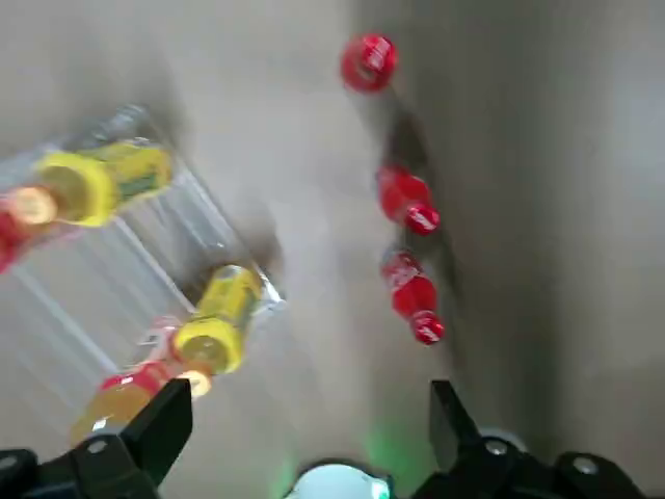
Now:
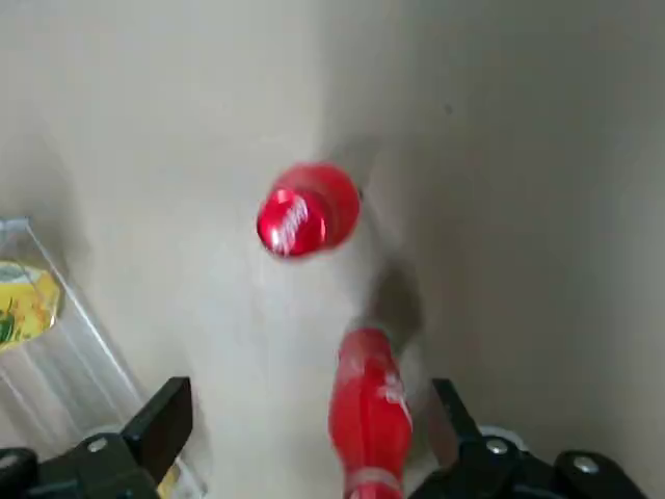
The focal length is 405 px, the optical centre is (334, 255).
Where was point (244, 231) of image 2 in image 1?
[302, 101]
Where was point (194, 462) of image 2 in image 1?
[274, 274]
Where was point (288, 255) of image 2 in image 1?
[374, 69]
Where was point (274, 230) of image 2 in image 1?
[368, 55]
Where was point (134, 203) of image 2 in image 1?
[221, 88]
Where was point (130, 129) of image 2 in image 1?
[214, 31]
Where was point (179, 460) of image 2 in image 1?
[262, 275]
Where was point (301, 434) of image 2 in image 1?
[349, 246]
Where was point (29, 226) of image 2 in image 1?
[147, 112]
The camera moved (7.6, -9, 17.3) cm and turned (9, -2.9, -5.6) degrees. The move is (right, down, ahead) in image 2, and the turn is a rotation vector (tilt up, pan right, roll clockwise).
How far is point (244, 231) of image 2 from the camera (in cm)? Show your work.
Same point in image 1: (302, 101)
Lens distortion: small
Without the rotation = (302, 101) rotated by (-9, 2.9, 5.6) degrees = (335, 169)
Disparity in x = 335 - 244 = 91 px
Pixels from centre = 335 - 334 = 1 px
Depth = (focal length · move right - pixels from centre · move ahead) / disparity = (405 · 7.6 - 1 · 17.3) / 91 = (3078 - 17.3) / 91 = 3060.7 / 91 = 33.6 cm
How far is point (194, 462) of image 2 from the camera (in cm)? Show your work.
Same point in image 1: (274, 274)
Lens distortion: small
Without the rotation = (274, 274) rotated by (-9, 2.9, 5.6) degrees = (289, 333)
Disparity in y = 333 - 462 = -129 px
Pixels from centre = 333 - 255 = 78 px
Depth = (focal length · move down - pixels from centre · move ahead) / disparity = (405 · (-9) - 78 · 17.3) / (-129) = (-3645 - 1349.4) / (-129) = -4994.4 / (-129) = 38.7 cm
